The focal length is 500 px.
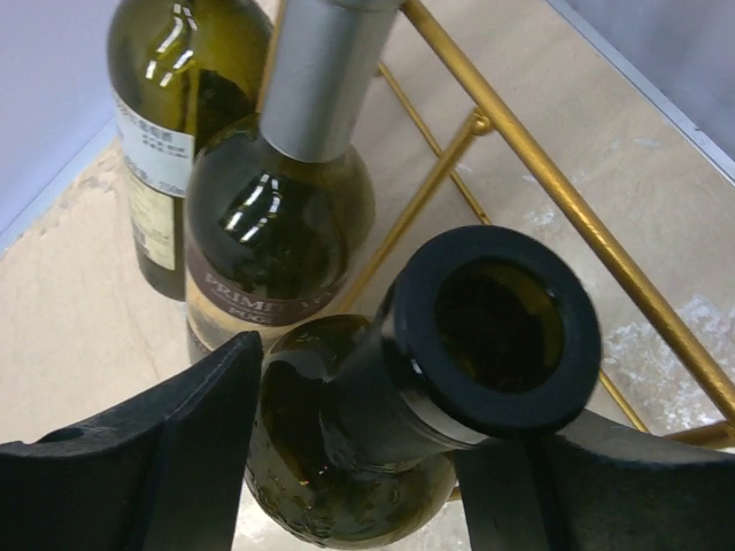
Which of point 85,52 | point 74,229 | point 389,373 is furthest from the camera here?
point 74,229

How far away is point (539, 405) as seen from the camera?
6.9cm

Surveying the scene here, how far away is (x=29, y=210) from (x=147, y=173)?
0.326 meters

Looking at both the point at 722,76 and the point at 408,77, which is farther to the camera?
the point at 408,77

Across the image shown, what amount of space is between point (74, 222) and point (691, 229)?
1.577 feet

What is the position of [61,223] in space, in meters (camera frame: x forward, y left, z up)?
(0.453, 0.285, 0.049)

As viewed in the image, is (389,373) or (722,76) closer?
(389,373)

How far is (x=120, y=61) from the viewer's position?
0.200 meters

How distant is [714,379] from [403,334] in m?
0.069

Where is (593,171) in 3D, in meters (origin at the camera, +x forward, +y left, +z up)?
(0.306, -0.136, 0.063)

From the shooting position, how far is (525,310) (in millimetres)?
79

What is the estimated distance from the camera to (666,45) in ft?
0.973

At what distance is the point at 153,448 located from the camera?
7.1cm

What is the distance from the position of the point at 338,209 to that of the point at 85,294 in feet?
1.164

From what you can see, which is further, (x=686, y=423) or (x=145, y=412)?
(x=686, y=423)

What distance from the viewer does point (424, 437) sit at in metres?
0.079

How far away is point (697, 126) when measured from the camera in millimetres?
295

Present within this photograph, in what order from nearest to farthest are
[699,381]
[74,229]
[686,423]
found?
[699,381]
[686,423]
[74,229]

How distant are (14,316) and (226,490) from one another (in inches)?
18.51

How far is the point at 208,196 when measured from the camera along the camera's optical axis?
17.7cm

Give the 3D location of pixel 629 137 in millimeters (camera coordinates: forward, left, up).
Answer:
(302, -156, 82)

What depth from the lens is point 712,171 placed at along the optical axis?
28.6 centimetres

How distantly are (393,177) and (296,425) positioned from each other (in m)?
0.241
